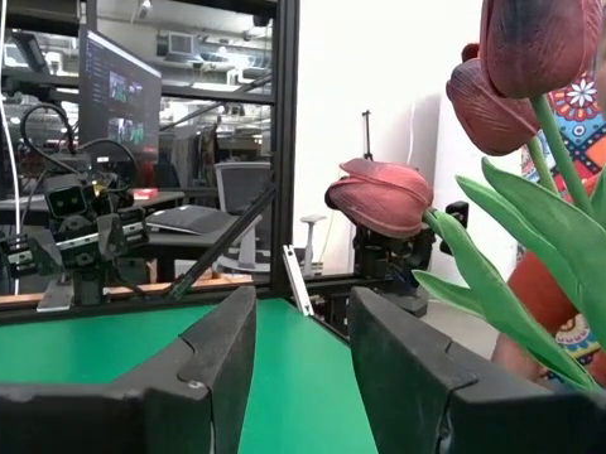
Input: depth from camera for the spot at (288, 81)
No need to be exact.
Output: around 78 centimetres
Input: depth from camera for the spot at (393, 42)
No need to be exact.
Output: around 329 centimetres
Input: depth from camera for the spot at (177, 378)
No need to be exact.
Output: around 6 centimetres
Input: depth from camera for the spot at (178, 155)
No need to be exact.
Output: around 355 centimetres
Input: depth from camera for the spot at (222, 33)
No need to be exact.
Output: around 351 centimetres
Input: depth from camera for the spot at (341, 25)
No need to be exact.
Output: around 319 centimetres
